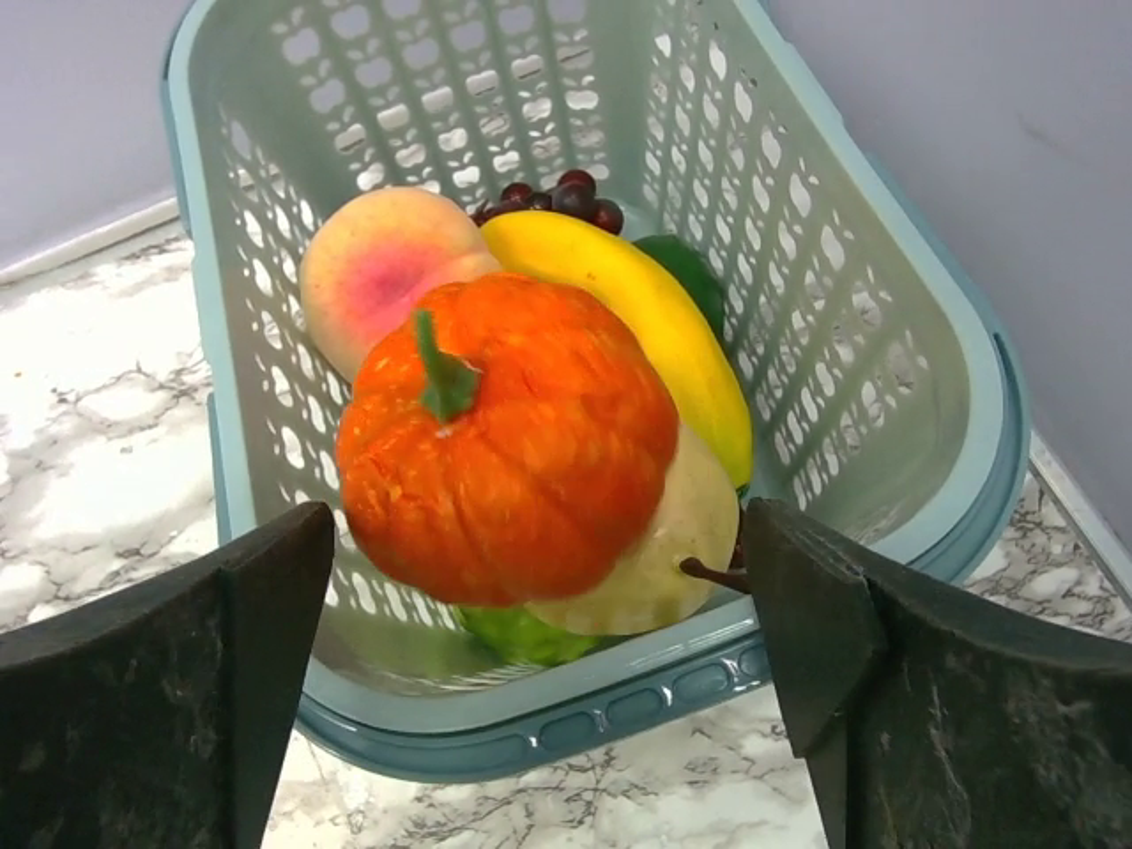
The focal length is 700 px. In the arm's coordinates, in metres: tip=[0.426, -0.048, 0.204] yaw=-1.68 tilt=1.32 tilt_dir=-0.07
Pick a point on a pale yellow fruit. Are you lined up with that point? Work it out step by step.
Pale yellow fruit: pixel (687, 531)
Where the gripper would land, going straight down: (545, 528)
Offset right in the picture ≈ 0.033 m
Offset up in the picture ≈ 0.008 m
Picture right, in the arm's axes = (cos(yaw), sin(yaw)) = (cos(-1.68), sin(-1.68)) = (-0.109, -0.994)
Picture up, in the arm's axes = (-sin(yaw), cos(yaw)) = (0.994, -0.109)
Move = offset right × picture right + offset up × picture up = 0.033 × (-0.109, -0.994) + 0.008 × (0.994, -0.109) = (0.004, -0.034) m
Target = tip + move = (0.426, -0.048) + (0.004, -0.034) = (0.430, -0.082) m
Distance to move = √(0.004² + (-0.034)²) = 0.034 m
Lined up (within 0.02 m)? 0.034 ≥ 0.02, so no
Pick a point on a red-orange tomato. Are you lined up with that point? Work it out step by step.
Red-orange tomato: pixel (513, 434)
Where the gripper would land, going straight down: (545, 528)
Offset right in the picture ≈ -0.005 m
Offset up in the picture ≈ 0.021 m
Picture right, in the arm's axes = (cos(yaw), sin(yaw)) = (cos(-1.68), sin(-1.68)) = (-0.109, -0.994)
Picture up, in the arm's axes = (-sin(yaw), cos(yaw)) = (0.994, -0.109)
Move = offset right × picture right + offset up × picture up = -0.005 × (-0.109, -0.994) + 0.021 × (0.994, -0.109) = (0.021, 0.003) m
Target = tip + move = (0.426, -0.048) + (0.021, 0.003) = (0.447, -0.045) m
Distance to move = √(0.021² + 0.003²) = 0.021 m
Lined up (within 0.02 m)? 0.021 ≥ 0.02, so no
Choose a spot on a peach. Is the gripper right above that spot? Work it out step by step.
Peach: pixel (381, 266)
Where the gripper would land, going straight down: (545, 528)
Offset right in the picture ≈ -0.062 m
Offset up in the picture ≈ 0.105 m
Picture right, in the arm's axes = (cos(yaw), sin(yaw)) = (cos(-1.68), sin(-1.68)) = (-0.109, -0.994)
Picture up, in the arm's axes = (-sin(yaw), cos(yaw)) = (0.994, -0.109)
Move = offset right × picture right + offset up × picture up = -0.062 × (-0.109, -0.994) + 0.105 × (0.994, -0.109) = (0.111, 0.050) m
Target = tip + move = (0.426, -0.048) + (0.111, 0.050) = (0.537, 0.002) m
Distance to move = √(0.111² + 0.050²) = 0.122 m
Lined up (within 0.02 m)? 0.122 ≥ 0.02, so no
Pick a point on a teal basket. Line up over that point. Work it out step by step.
Teal basket: pixel (885, 301)
Where the gripper would land, going straight down: (545, 528)
Offset right in the picture ≈ 0.093 m
Offset up in the picture ≈ 0.067 m
Picture right, in the arm's axes = (cos(yaw), sin(yaw)) = (cos(-1.68), sin(-1.68)) = (-0.109, -0.994)
Picture up, in the arm's axes = (-sin(yaw), cos(yaw)) = (0.994, -0.109)
Move = offset right × picture right + offset up × picture up = 0.093 × (-0.109, -0.994) + 0.067 × (0.994, -0.109) = (0.056, -0.100) m
Target = tip + move = (0.426, -0.048) + (0.056, -0.100) = (0.482, -0.148) m
Distance to move = √(0.056² + (-0.100)²) = 0.115 m
Lined up already (within 0.02 m)? 0.115 ≥ 0.02, so no
